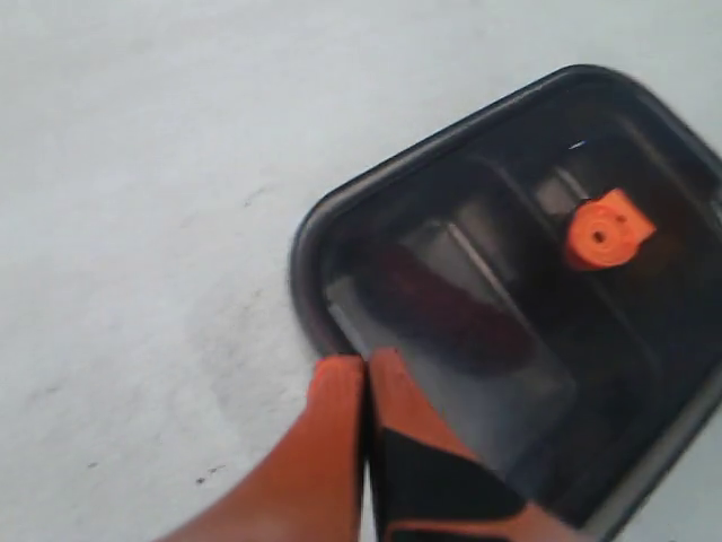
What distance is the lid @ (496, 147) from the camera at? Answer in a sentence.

I'd estimate 10.1 in.

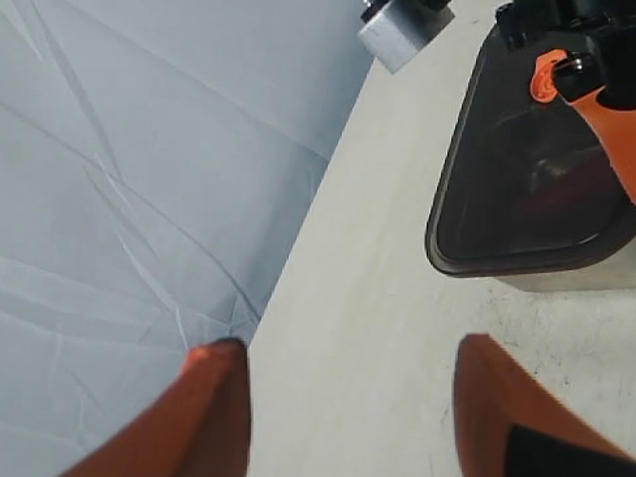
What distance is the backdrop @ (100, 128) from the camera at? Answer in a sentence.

I'd estimate 26.7 in.

